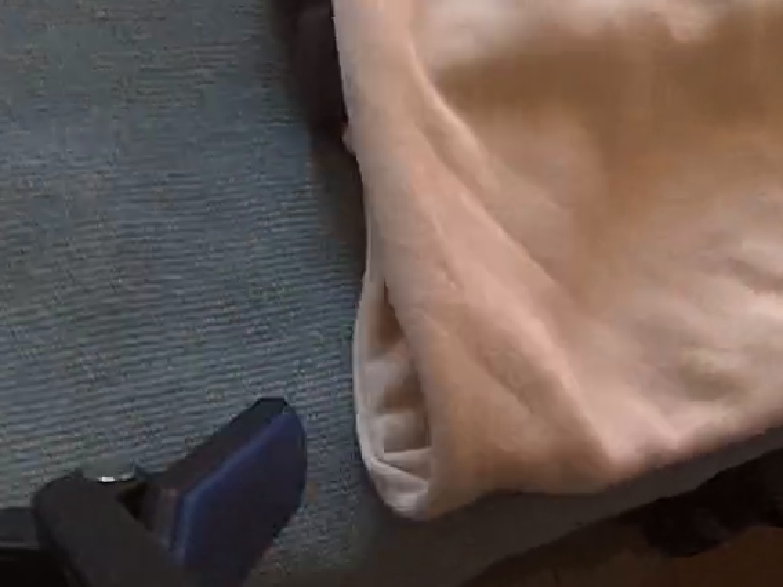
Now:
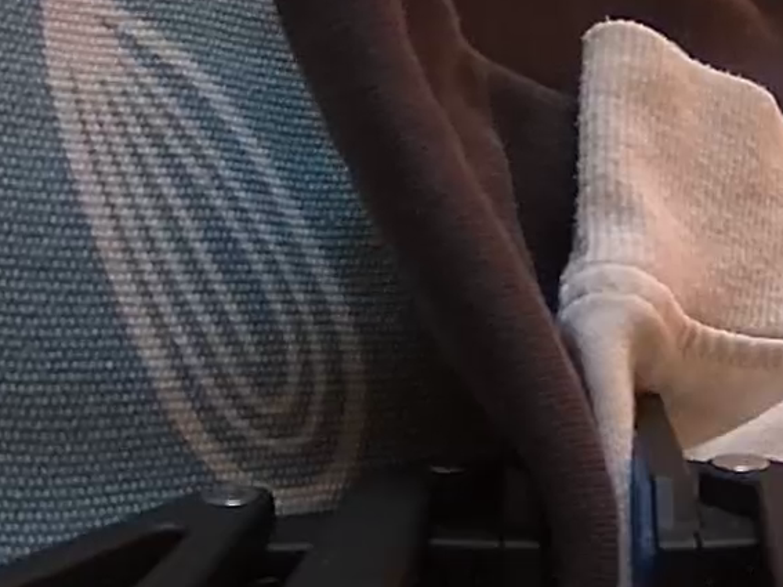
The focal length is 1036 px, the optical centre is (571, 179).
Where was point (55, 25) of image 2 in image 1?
out of view
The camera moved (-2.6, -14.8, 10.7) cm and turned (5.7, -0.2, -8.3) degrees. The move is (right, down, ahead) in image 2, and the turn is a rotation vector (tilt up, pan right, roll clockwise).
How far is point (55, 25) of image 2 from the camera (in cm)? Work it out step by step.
Same point in image 1: out of view, so can't triangulate
Estimated depth ≈ 12.7 cm
